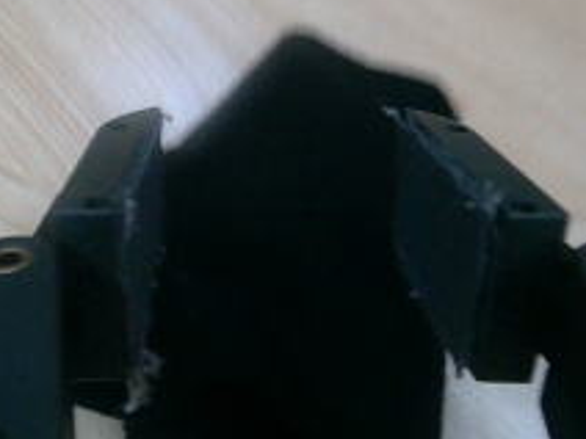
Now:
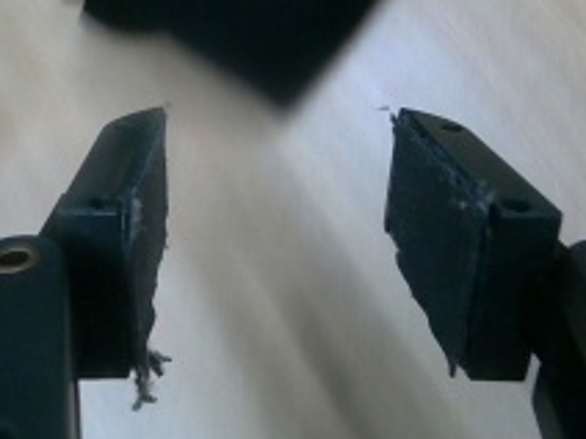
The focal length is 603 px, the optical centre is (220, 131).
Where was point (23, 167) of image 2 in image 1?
out of view
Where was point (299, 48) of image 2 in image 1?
out of view
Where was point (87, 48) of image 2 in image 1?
out of view
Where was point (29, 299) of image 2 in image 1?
on the gripper
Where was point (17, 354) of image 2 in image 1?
on the gripper
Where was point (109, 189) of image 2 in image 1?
on the gripper
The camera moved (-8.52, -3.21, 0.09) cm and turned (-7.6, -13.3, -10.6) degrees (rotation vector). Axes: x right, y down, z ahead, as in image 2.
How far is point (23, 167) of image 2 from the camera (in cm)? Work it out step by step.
Match in image 1: out of view, so can't triangulate
Depth by eye ≈ 17.8 cm
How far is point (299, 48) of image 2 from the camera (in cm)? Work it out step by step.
Match in image 1: out of view, so can't triangulate
Depth by eye ≈ 18.2 cm
